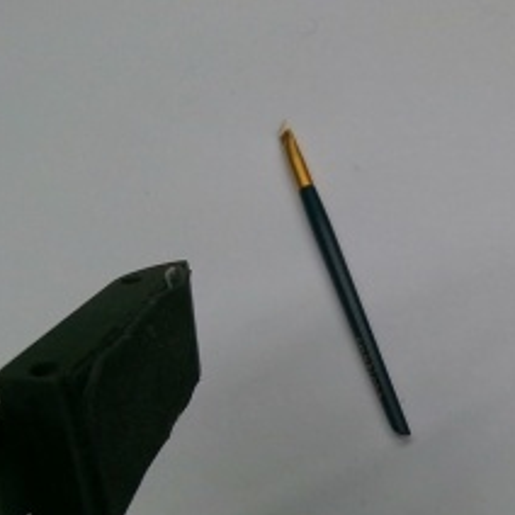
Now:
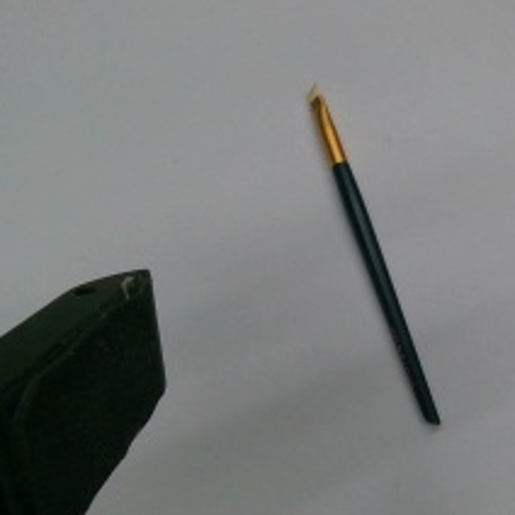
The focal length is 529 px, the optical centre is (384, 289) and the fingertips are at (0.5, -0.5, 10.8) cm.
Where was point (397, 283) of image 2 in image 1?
[363, 295]
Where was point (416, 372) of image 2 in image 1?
[383, 383]
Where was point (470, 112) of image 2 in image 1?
[433, 141]
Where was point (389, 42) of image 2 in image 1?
[355, 85]
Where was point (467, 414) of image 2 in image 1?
[439, 423]
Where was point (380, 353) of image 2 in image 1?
[345, 364]
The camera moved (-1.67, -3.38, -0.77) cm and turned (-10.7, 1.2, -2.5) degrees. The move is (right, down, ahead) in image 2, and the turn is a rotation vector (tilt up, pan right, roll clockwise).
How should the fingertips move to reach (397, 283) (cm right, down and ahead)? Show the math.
Match in image 1: (363, 295)
Lens distortion: small
Without the rotation = (363, 295) rotated by (10.7, -1.2, 2.5) degrees = (353, 194)
Parallax in y = 194 - 283 = -89 px
Pixels from centre = 194 - 289 = -95 px
Depth = (focal length * move down - pixels from centre * move ahead) / parallax = (529 * (-3.38) - (-95) * (-0.77)) / (-89) = (-1788.02 - 73.15) / (-89) = -1861.17 / (-89) = 20.9 cm
Right of the camera = (x - centre x) * depth / focal length = (397 - 384) * 20.9 / 529 = 0.5 cm
Down from the camera = (y - centre y) * depth / focal length = (283 - 289) * 20.9 / 529 = -0.2 cm
Offset = (right, down, depth) - fingertips = (0.5, -0.2, 20.9) - (0.5, -0.5, 10.8) = (0.0, 0.3, 10.1) cm
Is that point where the fingertips would close? no
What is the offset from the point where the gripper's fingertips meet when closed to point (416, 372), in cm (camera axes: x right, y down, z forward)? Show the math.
Match in image 1: (383, 383)
Lens distortion: small
Without the rotation = (383, 383) rotated by (10.7, -1.2, 2.5) degrees = (370, 283)
Parallax in y = 283 - 372 = -89 px
Pixels from centre = 283 - 289 = -6 px
Depth = (focal length * move down - pixels from centre * move ahead) / parallax = (529 * (-3.38) - (-6) * (-0.77)) / (-89) = (-1788.02 - 4.62) / (-89) = -1792.64 / (-89) = 20.1 cm
Right of the camera = (x - centre x) * depth / focal length = (416 - 384) * 20.1 / 529 = 1.2 cm
Down from the camera = (y - centre y) * depth / focal length = (372 - 289) * 20.1 / 529 = 3.2 cm
Offset = (right, down, depth) - fingertips = (1.2, 3.2, 20.1) - (0.5, -0.5, 10.8) = (0.7, 3.7, 9.3) cm
Is that point where the fingertips would close? no
